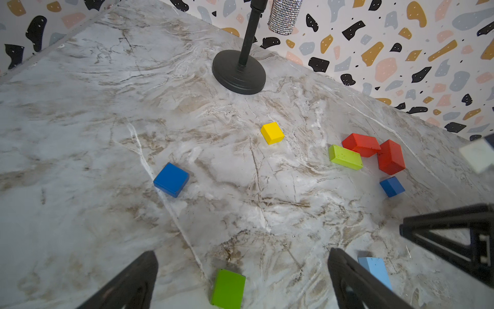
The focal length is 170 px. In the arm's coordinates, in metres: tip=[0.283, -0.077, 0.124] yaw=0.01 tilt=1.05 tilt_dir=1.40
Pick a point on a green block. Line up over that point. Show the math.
Green block: pixel (228, 289)
Where the gripper would land: (210, 272)
Offset right in the image ≈ 0.018 m
Offset up in the image ≈ -0.015 m
Image right, in the arm's axes = (cos(yaw), sin(yaw)) = (cos(0.01), sin(0.01)) = (1.000, 0.010)
Image up, in the arm's axes = (-sin(yaw), cos(yaw)) = (-0.010, 1.000)
Move = offset right × image right + offset up × image up = 0.018 × (1.000, 0.010) + (-0.015) × (-0.010, 1.000) = (0.018, -0.015) m
Target = tip + move = (0.283, -0.077) + (0.018, -0.015) = (0.301, -0.092) m
Length of the move = √(0.018² + (-0.015)²) = 0.023 m
Lined up before moving (within 0.02 m)? 0.023 ≥ 0.02, so no
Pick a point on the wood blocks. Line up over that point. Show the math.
Wood blocks: pixel (272, 132)
Where the gripper would land: (210, 272)
Offset right in the image ≈ 0.085 m
Offset up in the image ≈ 0.189 m
Image right, in the arm's axes = (cos(yaw), sin(yaw)) = (cos(0.01), sin(0.01)) = (1.000, 0.010)
Image up, in the arm's axes = (-sin(yaw), cos(yaw)) = (-0.010, 1.000)
Move = offset right × image right + offset up × image up = 0.085 × (1.000, 0.010) + 0.189 × (-0.010, 1.000) = (0.083, 0.190) m
Target = tip + move = (0.283, -0.077) + (0.083, 0.190) = (0.366, 0.113) m
Length of the move = √(0.083² + 0.190²) = 0.207 m
Lined up before moving (within 0.02 m)? 0.207 ≥ 0.02, so no
